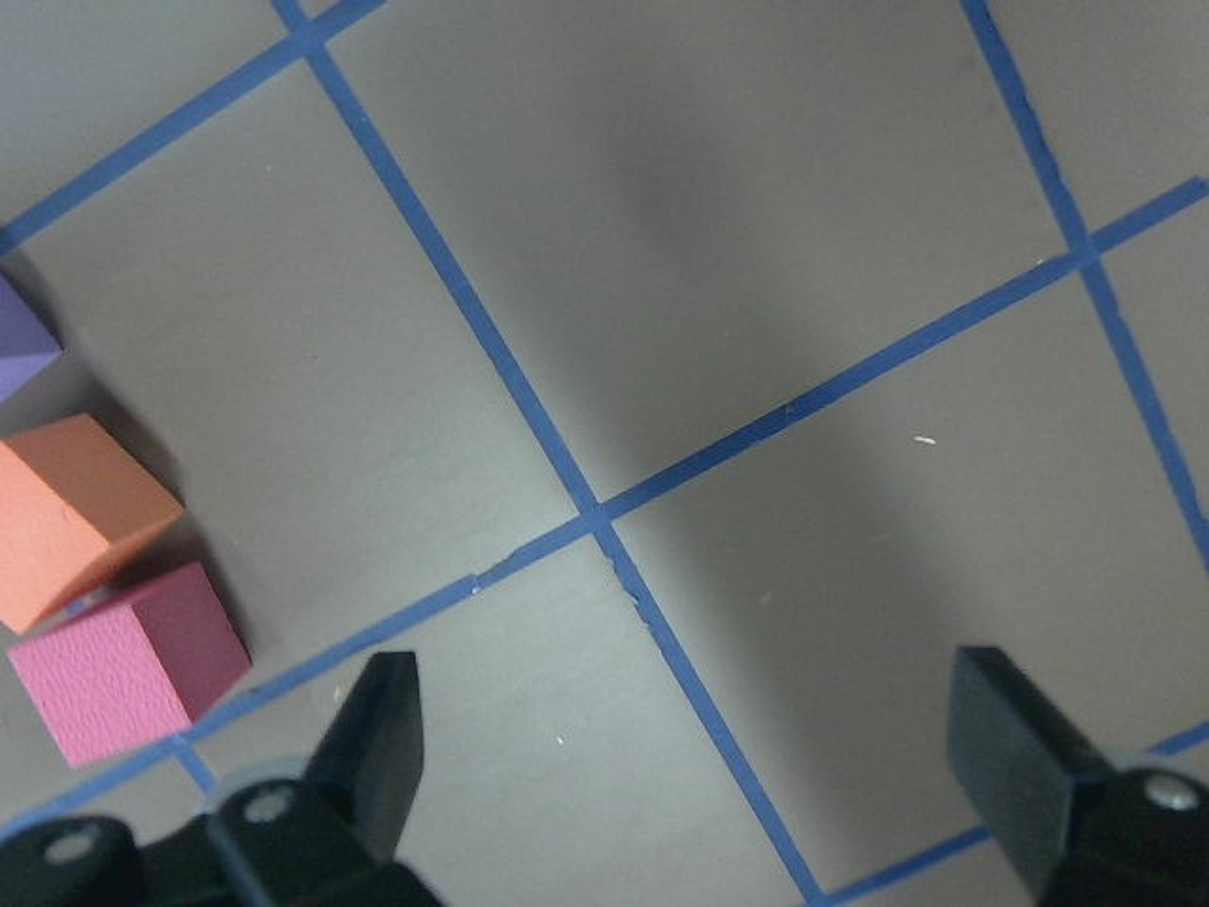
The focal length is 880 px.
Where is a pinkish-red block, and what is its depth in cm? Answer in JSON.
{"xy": [123, 675], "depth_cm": 36.7}
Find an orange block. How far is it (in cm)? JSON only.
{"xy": [82, 509], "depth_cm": 35.7}
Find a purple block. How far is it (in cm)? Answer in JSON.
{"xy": [27, 344], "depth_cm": 37.6}
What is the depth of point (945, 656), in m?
0.421
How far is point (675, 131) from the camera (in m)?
0.370
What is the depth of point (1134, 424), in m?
0.395
